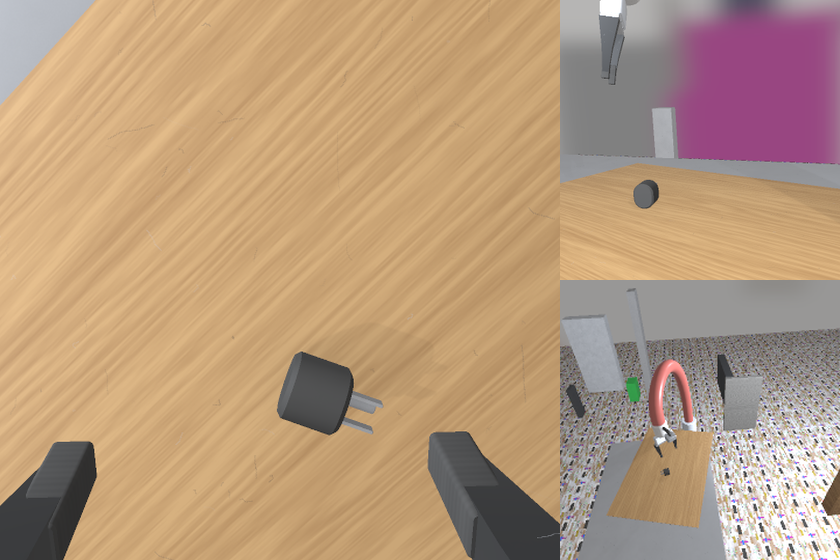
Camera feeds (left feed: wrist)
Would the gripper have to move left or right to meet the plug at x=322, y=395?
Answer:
right
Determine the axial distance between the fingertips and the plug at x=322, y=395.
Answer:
5.2 inches
